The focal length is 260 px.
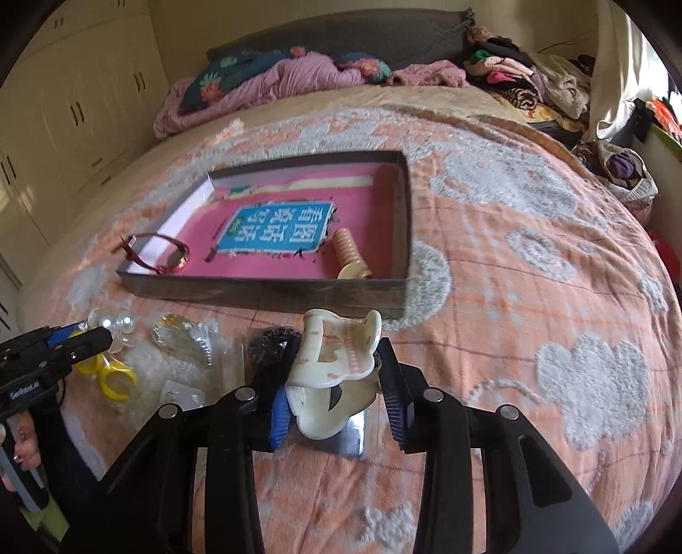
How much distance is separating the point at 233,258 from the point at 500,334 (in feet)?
0.797

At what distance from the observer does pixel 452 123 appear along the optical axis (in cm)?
48.3

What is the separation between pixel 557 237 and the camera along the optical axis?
203mm

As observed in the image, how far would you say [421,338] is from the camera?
0.163 m

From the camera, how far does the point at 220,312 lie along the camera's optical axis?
0.676ft

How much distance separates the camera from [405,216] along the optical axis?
21.2 cm

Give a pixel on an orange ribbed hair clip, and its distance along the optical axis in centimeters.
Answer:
(351,256), 20.1 centimeters

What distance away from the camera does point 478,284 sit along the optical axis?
0.180 meters

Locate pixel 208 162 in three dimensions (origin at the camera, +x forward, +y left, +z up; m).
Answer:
(0.509, 0.302, 0.274)

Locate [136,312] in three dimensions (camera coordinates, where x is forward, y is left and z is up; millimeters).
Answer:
(221, 220, -35)

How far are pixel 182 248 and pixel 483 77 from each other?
5.627 feet

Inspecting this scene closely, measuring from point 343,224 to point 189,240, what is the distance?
0.637 ft

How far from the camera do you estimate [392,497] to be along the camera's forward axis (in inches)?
4.05

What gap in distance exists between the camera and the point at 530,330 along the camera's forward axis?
14.7 cm

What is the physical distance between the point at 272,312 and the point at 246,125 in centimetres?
84.9

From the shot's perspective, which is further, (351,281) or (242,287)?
(242,287)

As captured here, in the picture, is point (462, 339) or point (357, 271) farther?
point (357, 271)

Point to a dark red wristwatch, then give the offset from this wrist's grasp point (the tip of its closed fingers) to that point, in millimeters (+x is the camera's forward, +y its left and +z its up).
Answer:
(164, 256), offset (149, 221, 67)

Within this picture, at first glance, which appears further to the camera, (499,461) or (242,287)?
(242,287)
